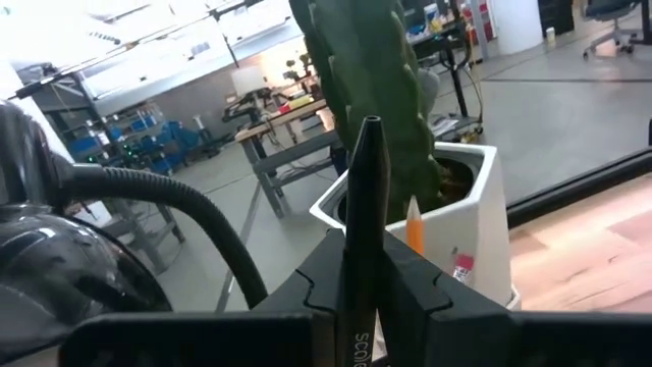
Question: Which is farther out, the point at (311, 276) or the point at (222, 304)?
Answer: The point at (222, 304)

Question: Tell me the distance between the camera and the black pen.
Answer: 8.5cm

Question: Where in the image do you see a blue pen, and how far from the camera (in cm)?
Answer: I don't see a blue pen.

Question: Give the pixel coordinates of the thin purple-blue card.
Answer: I don't see any thin purple-blue card in this image.

